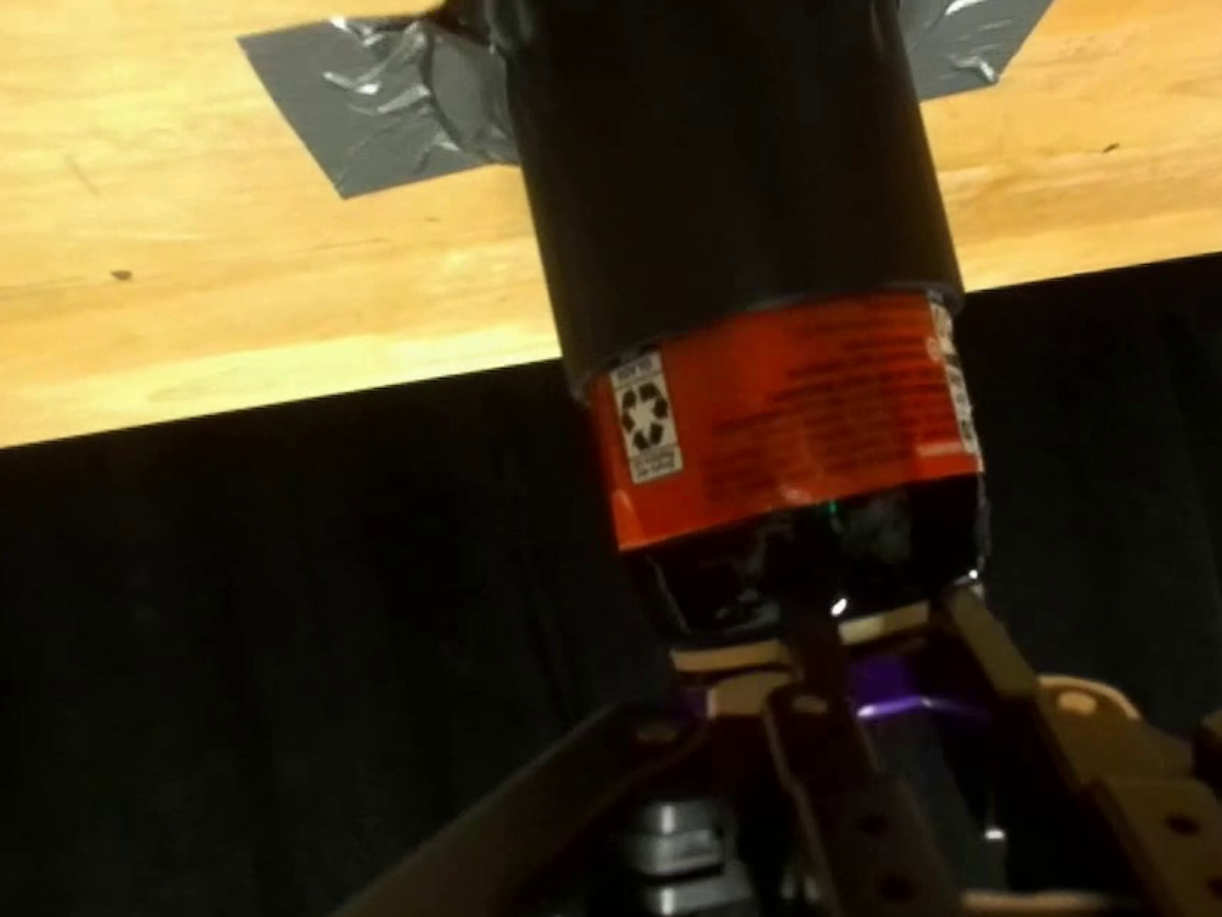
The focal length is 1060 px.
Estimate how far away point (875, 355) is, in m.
0.163
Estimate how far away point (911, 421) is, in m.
0.161
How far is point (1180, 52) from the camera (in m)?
0.286
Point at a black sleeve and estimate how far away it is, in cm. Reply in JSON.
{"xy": [732, 160], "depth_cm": 16.5}
